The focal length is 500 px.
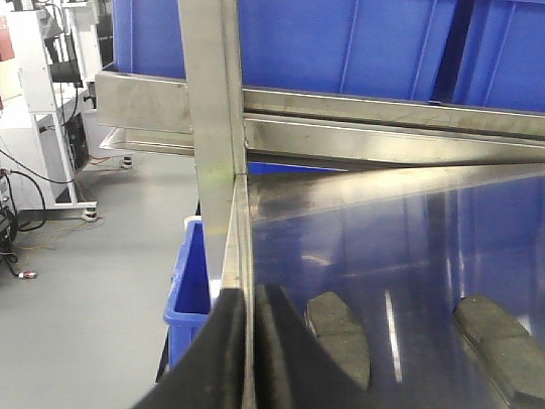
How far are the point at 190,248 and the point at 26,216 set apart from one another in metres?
1.771

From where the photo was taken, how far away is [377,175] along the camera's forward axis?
0.628 metres

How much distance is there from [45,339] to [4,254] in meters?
0.576

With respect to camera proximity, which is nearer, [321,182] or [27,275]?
[321,182]

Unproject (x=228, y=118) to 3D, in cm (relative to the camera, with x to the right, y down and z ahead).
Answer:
(-5.4, -10.6, 61.3)

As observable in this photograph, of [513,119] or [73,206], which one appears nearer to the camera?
[513,119]

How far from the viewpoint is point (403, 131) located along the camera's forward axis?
2.130ft

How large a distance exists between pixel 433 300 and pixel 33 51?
2.321 m

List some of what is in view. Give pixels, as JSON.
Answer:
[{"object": "blue bin", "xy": [191, 288]}]

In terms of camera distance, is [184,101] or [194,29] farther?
[184,101]

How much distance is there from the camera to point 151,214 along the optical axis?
2504mm

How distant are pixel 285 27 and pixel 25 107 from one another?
7.038 feet

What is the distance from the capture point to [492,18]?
0.665m

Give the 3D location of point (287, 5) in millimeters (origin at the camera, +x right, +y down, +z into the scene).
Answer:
(20, -256, 643)

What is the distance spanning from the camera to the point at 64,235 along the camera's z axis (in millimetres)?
2325

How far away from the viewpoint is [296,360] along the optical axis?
8.5 centimetres

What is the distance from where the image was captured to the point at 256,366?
9.9 centimetres

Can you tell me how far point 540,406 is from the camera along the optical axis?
292 mm
